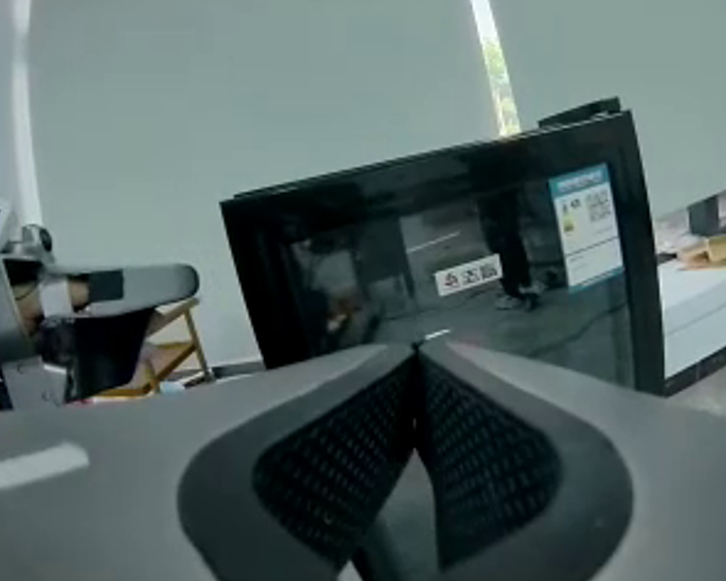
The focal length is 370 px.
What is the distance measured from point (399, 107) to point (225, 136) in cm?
59.2

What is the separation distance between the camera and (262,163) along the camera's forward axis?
1.168m

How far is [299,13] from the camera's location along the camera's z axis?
992 millimetres

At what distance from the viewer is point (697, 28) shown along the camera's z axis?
872mm

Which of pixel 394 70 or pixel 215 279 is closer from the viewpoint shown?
pixel 394 70

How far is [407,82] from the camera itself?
3.440ft

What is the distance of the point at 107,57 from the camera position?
1.083 meters

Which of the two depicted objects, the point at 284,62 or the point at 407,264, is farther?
the point at 284,62

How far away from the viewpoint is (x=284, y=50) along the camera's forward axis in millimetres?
1038

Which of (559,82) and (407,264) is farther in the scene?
(559,82)

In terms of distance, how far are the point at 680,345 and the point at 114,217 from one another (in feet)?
7.082

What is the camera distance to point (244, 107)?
1109mm

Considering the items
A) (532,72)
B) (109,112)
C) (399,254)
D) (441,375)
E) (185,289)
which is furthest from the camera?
(109,112)

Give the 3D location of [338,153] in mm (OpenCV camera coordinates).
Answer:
(-87, -429, 1142)

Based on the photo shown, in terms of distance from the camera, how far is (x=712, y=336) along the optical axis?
116.6cm

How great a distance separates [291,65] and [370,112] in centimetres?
30.7

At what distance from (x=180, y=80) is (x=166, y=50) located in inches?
5.13

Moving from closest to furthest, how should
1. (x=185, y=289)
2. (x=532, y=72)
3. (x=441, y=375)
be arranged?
(x=441, y=375) < (x=185, y=289) < (x=532, y=72)

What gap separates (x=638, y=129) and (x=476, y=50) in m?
0.694

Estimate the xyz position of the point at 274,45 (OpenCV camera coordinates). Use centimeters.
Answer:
(-31.9, -77.0, 103.4)

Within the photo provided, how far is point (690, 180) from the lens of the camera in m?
1.107

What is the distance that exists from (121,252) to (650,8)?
87.63 inches

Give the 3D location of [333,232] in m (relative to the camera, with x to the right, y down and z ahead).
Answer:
(-0.024, -0.044, 0.294)
